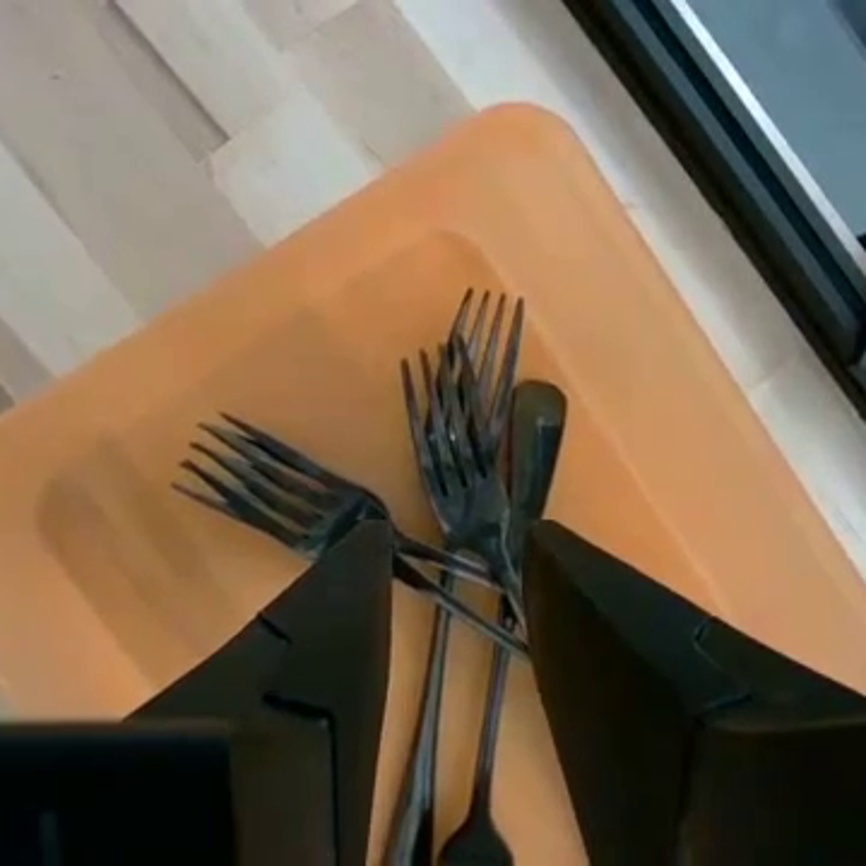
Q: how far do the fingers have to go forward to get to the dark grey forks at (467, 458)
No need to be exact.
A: 5 in
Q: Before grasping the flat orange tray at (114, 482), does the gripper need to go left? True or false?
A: True
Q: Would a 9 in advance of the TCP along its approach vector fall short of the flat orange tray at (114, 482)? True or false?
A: False
